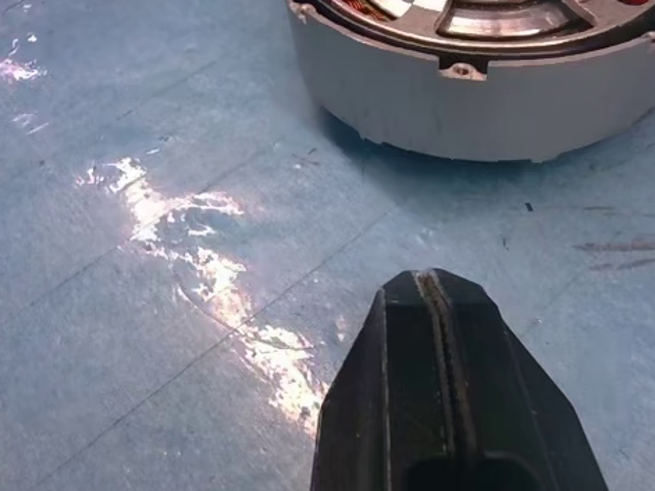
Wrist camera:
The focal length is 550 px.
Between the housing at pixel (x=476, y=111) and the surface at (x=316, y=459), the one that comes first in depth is the surface at (x=316, y=459).
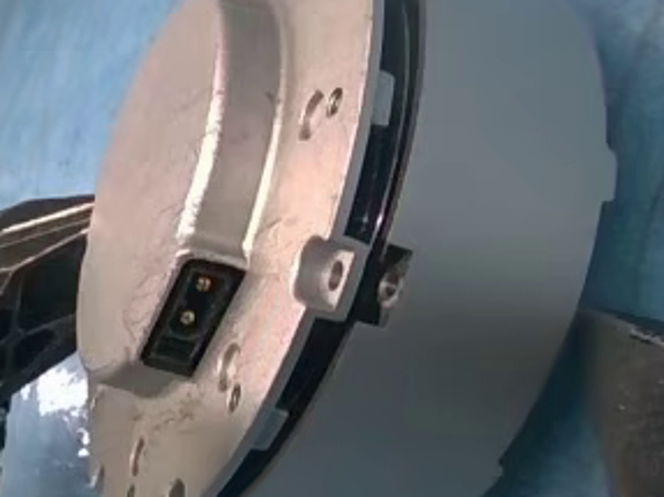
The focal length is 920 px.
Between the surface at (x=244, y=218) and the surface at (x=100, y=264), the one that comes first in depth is the surface at (x=244, y=218).
